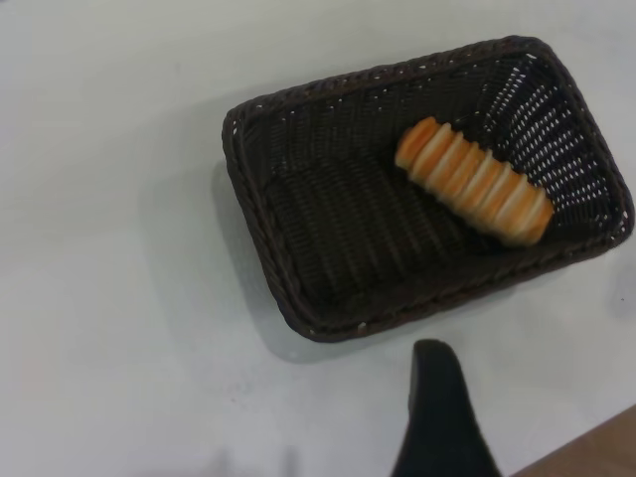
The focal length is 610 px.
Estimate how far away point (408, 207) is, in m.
0.555
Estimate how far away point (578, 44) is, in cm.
67.9
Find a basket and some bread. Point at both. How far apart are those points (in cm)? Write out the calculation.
Basket: at (363, 255), depth: about 53.2 cm
Bread: at (482, 189), depth: about 52.0 cm
Difference in the image plane: about 11.6 cm
Depth difference = 53.2 - 52.0 = 1.2 cm
Total distance = sqrt(difference in the image plane^2 + depth difference^2) = sqrt(11.6^2 + 1.2^2) = 11.7 cm
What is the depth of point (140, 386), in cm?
48.0
